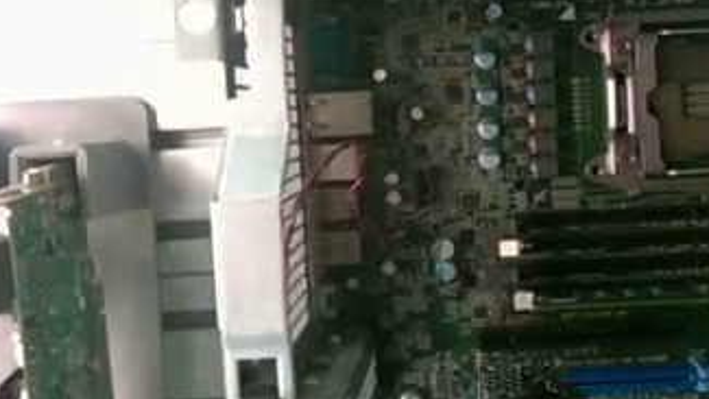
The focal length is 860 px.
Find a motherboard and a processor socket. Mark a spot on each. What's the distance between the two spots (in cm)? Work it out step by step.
Motherboard: at (670, 153), depth ≈ 35.9 cm
Processor socket: at (703, 83), depth ≈ 35.9 cm
Offset in the image plane ≈ 3.2 cm
Depth offset = 35.9 - 35.9 = 0.0 cm
Distance = √(offset in the image plane² + depth offset²) = √(3.2² + 0.0²) = 3.2 cm
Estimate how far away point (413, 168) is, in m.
0.357
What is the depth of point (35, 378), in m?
0.297
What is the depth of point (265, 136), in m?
0.220
